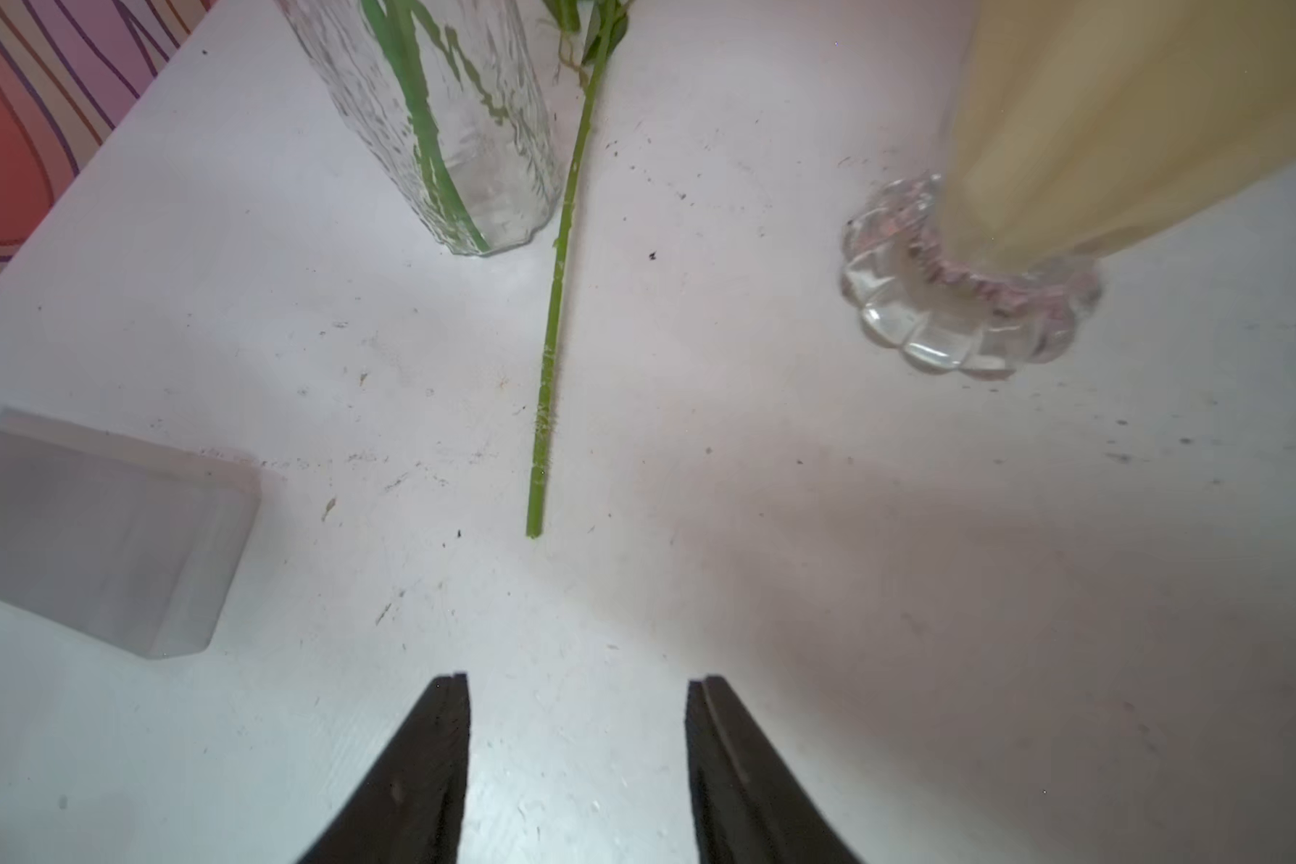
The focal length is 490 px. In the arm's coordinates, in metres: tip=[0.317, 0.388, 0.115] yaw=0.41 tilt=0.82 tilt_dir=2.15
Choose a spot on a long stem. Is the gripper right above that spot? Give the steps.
Long stem: at (603, 50)
Where the gripper would land: (636, 661)
Error right in the picture ≈ -0.011 m
Error up in the picture ≈ 0.299 m
Picture right, in the arm's axes = (cos(yaw), sin(yaw)) = (cos(0.41), sin(0.41)) = (0.917, 0.399)
Picture up, in the arm's axes = (-sin(yaw), cos(yaw)) = (-0.399, 0.917)
Move = error right · picture right + error up · picture up = -0.011 · (0.917, 0.399) + 0.299 · (-0.399, 0.917) = (-0.129, 0.270) m
New position = tip + move = (0.317, 0.388) + (-0.129, 0.270) = (0.188, 0.658) m
Length of the move = √((-0.129)² + 0.270²) = 0.299 m
Lined up (within 0.02 m)? 0.299 ≥ 0.02, so no
